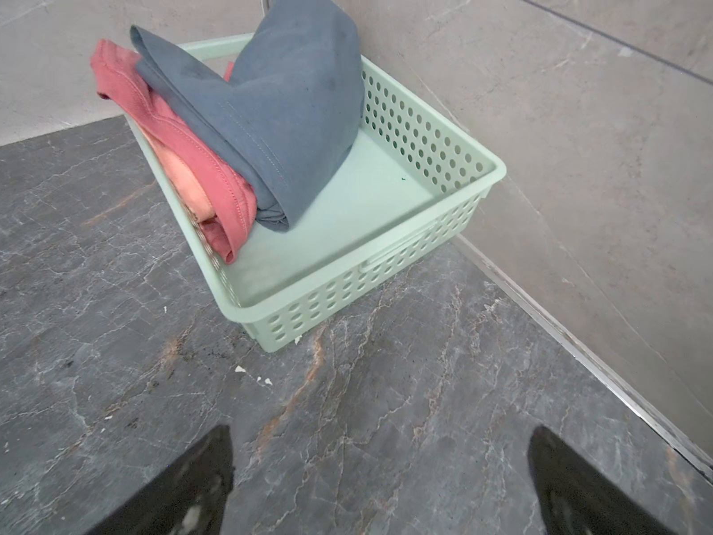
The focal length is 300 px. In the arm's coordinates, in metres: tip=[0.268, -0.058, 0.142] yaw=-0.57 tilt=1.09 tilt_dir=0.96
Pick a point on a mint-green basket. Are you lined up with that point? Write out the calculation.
Mint-green basket: at (403, 194)
Where the gripper would land if lowered straight down: (361, 472)
Gap right in the image: about 0.040 m
Gap up in the image: about 0.261 m
Image right, in the arm's axes = (cos(yaw), sin(yaw)) = (cos(-0.57), sin(-0.57)) = (0.842, -0.540)
Image up, in the arm's axes = (-sin(yaw), cos(yaw)) = (0.540, 0.842)
Move = gap right * image right + gap up * image up = 0.040 * (0.842, -0.540) + 0.261 * (0.540, 0.842) = (0.175, 0.198) m
New position = tip + move = (0.268, -0.058) + (0.175, 0.198) = (0.443, 0.140) m
Distance to move = sqrt(0.175^2 + 0.198^2) = 0.264 m
Lined up (within 0.02 m)? 0.264 >= 0.02, so no
